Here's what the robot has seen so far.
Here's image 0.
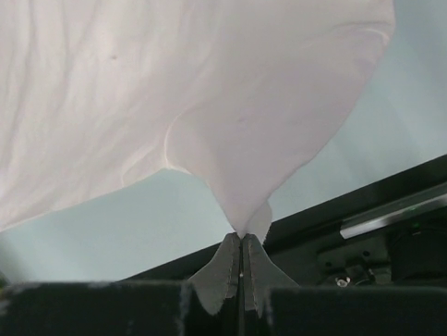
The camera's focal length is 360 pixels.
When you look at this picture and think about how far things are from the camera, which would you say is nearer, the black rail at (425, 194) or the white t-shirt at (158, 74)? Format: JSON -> {"estimate": "black rail"}
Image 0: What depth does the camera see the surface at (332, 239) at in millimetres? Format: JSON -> {"estimate_mm": 353}
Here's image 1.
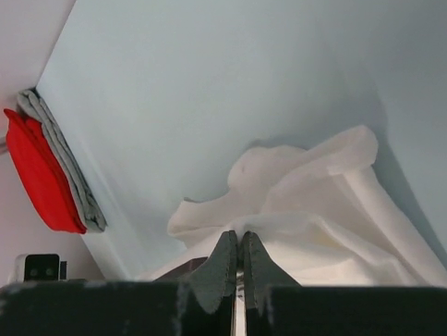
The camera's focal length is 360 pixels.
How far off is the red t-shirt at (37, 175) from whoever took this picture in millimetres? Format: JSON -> {"estimate_mm": 601}
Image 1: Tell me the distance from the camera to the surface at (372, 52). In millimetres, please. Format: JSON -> {"estimate_mm": 177}
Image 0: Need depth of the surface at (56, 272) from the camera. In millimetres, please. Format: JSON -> {"estimate_mm": 585}
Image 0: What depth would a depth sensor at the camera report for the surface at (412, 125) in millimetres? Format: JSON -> {"estimate_mm": 286}
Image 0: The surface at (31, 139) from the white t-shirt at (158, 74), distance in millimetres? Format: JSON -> {"estimate_mm": 220}
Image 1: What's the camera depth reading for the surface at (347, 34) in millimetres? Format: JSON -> {"estimate_mm": 183}
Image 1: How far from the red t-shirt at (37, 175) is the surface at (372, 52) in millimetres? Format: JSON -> {"estimate_mm": 570}
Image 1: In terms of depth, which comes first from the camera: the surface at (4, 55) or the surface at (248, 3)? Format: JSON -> {"estimate": "surface at (248, 3)"}
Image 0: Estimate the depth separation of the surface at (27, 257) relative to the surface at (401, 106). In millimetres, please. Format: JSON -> {"estimate_mm": 318}
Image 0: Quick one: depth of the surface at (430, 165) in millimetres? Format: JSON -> {"estimate_mm": 292}
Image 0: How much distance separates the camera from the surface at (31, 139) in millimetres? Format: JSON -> {"estimate_mm": 462}
